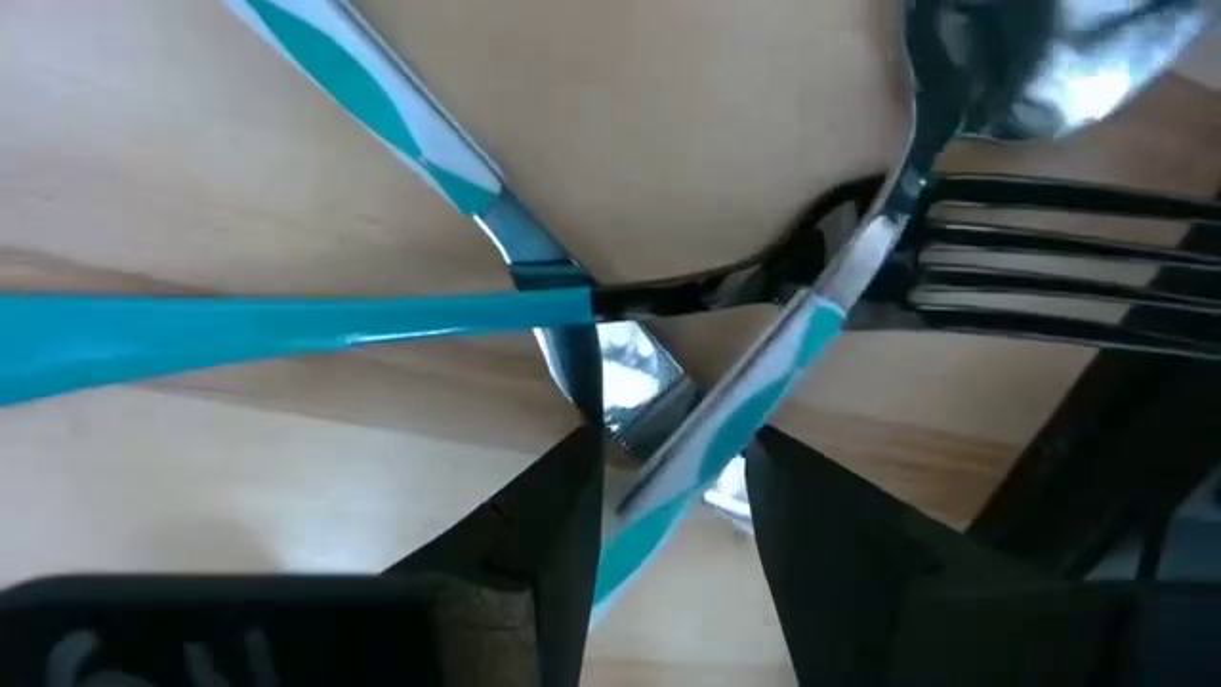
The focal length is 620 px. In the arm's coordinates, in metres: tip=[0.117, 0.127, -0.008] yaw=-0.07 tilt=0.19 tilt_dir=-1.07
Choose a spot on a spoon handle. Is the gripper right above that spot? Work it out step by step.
Spoon handle: pixel (725, 413)
Where the gripper would land: (680, 451)
Error right in the image ≈ 0.005 m
Error up in the image ≈ 0.012 m
Image right, in the arm's axes = (cos(yaw), sin(yaw)) = (cos(-0.07), sin(-0.07)) = (0.998, -0.070)
Image up, in the arm's axes = (-sin(yaw), cos(yaw)) = (0.070, 0.998)
Move = error right · image right + error up · image up = 0.005 · (0.998, -0.070) + 0.012 · (0.070, 0.998) = (0.006, 0.012) m
Goal = tip + move = (0.117, 0.127) + (0.006, 0.012) = (0.123, 0.139) m
Length of the move = √(0.006² + 0.012²) = 0.013 m
Lined up (within 0.02 m)? 0.013 < 0.02, so yes
